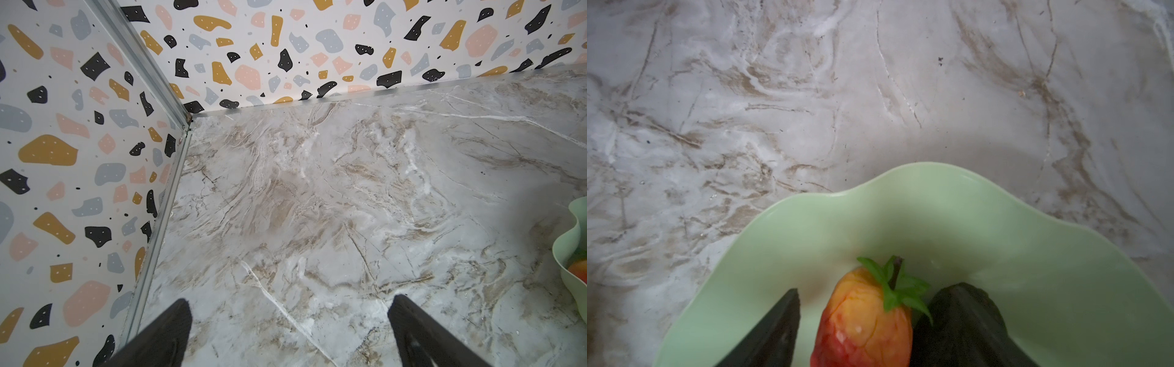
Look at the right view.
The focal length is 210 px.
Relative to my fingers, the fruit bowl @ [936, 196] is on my right.
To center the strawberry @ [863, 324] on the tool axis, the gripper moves 0.5 centimetres to the left and 0.2 centimetres down.
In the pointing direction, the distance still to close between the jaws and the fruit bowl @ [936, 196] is 1.7 centimetres.
